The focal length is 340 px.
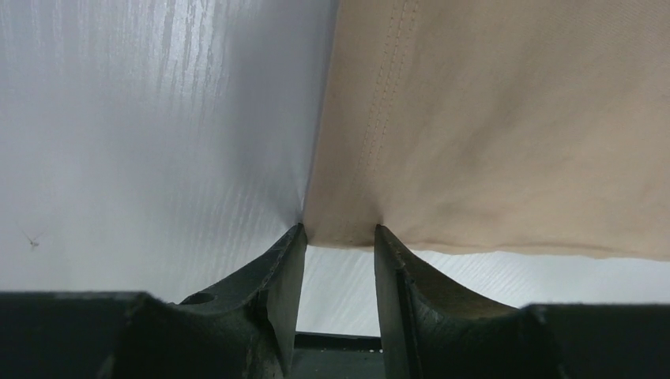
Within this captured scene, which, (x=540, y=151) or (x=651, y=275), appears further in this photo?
(x=651, y=275)

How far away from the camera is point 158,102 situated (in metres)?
0.10

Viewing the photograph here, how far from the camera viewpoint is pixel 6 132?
0.10 metres

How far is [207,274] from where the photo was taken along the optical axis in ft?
0.52

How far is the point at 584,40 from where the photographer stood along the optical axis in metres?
0.11

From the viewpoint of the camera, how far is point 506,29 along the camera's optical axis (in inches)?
4.23

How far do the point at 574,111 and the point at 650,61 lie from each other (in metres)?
0.03

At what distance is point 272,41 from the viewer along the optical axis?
0.10 meters

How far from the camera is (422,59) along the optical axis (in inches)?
4.31

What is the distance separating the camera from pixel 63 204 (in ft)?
0.41

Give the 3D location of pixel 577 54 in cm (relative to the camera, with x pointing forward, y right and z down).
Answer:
(11.7, 8.2, -4.8)

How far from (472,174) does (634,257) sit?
144mm

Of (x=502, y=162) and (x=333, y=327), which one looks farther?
(x=333, y=327)

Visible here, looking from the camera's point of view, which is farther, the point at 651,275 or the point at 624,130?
the point at 651,275

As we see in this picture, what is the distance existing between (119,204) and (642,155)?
221mm

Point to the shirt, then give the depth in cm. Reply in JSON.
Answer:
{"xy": [513, 118], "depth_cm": 12.9}

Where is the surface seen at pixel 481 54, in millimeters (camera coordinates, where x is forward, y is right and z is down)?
(111, 46, -46)

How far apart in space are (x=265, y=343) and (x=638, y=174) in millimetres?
184
